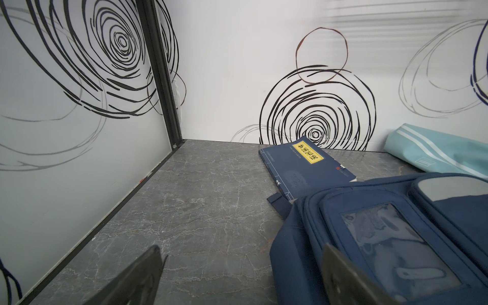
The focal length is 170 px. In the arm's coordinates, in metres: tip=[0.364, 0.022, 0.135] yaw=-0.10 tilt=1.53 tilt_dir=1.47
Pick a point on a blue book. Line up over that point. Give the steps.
Blue book: at (302, 168)
Where the gripper would land: below the image
Gap right in the image ≈ 0.131 m
Gap up in the image ≈ 0.241 m
Image right, in the arm's axes = (cos(yaw), sin(yaw)) = (cos(-0.10), sin(-0.10)) = (0.995, -0.100)
Image up, in the arm's axes = (-sin(yaw), cos(yaw)) = (0.100, 0.995)
Move = gap right × image right + gap up × image up = 0.131 × (0.995, -0.100) + 0.241 × (0.100, 0.995) = (0.154, 0.227) m
Target = tip + move = (0.364, 0.022) + (0.154, 0.227) = (0.518, 0.249) m
Length of the move = √(0.154² + 0.227²) = 0.274 m
Lined up before the move (within 0.02 m)? 0.274 ≥ 0.02, so no
